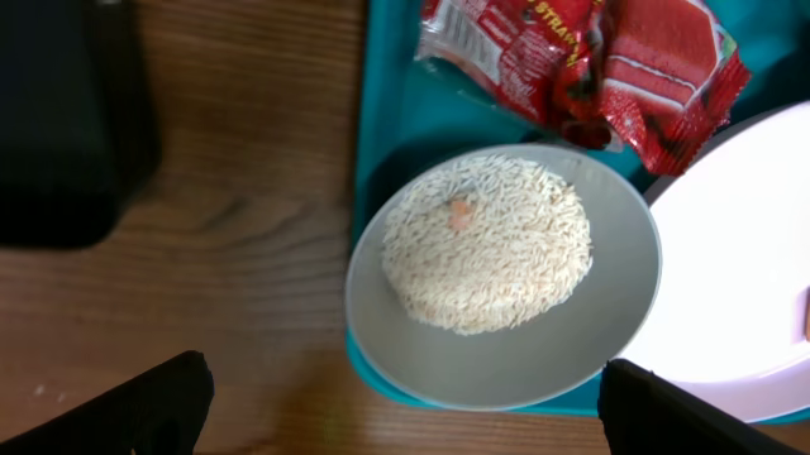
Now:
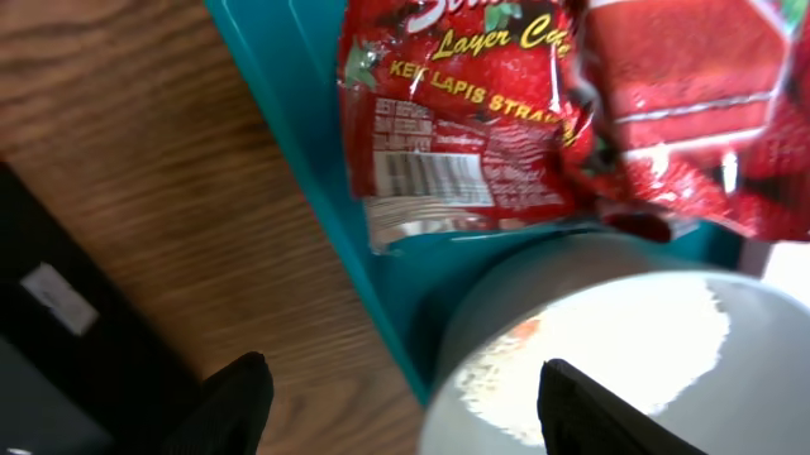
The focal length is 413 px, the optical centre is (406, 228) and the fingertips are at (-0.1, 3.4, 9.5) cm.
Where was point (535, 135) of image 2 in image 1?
[547, 54]
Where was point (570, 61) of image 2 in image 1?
[595, 12]
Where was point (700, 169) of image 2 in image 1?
[641, 112]
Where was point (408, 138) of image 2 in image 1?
[466, 3]
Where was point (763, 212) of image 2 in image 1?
[661, 157]
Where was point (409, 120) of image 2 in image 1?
out of view
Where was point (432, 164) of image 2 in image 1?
[474, 32]
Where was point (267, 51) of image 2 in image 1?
out of view
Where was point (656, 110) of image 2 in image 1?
[635, 60]
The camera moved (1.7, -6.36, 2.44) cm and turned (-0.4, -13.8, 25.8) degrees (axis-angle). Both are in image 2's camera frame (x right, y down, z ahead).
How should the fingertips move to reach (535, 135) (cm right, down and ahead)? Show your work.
Match in image 1: (547, 54)
Lens distortion: small
Corrected for the turn = (547, 54) rotated by (0.4, 13.8, -25.8) degrees = (562, -37)
Shift in y = -37 - 135 = -172 px
Pixels from centre = -37 - 228 = -265 px
Depth = (focal length · move down - pixels from centre · move ahead) / shift = (413 · (-6.36) - (-265) · 2.44) / (-172) = (-2626.68 - (-646.6)) / (-172) = -1980.08 / (-172) = 11.5 cm
Right of the camera = (x - centre x) · depth / focal length = (535 - 406) · 11.5 / 413 = 3.6 cm
Down from the camera = (y - centre y) · depth / focal length = (135 - 228) · 11.5 / 413 = -2.6 cm
From the fingertips = (right, down, depth) - fingertips = (3.6, -2.6, 11.5) - (-0.1, 3.4, 9.5) = (3.7, -6.0, 2.0) cm
If I closed now, would that point be between the fingertips? no
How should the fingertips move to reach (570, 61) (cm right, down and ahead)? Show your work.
Match in image 1: (595, 12)
Lens distortion: small
Corrected for the turn = (595, 12) rotated by (0.4, 13.8, -25.8) degrees = (593, -110)
Shift in y = -110 - 61 = -171 px
Pixels from centre = -110 - 228 = -338 px
Depth = (focal length · move down - pixels from centre · move ahead) / shift = (413 · (-6.36) - (-338) · 2.44) / (-171) = (-2626.68 - (-824.72)) / (-171) = -1801.96 / (-171) = 10.5 cm
Right of the camera = (x - centre x) · depth / focal length = (570 - 406) · 10.5 / 413 = 4.2 cm
Down from the camera = (y - centre y) · depth / focal length = (61 - 228) · 10.5 / 413 = -4.2 cm
From the fingertips = (right, down, depth) - fingertips = (4.2, -4.2, 10.5) - (-0.1, 3.4, 9.5) = (4.3, -7.6, 1.0) cm
If I closed now, would that point be between the fingertips? no
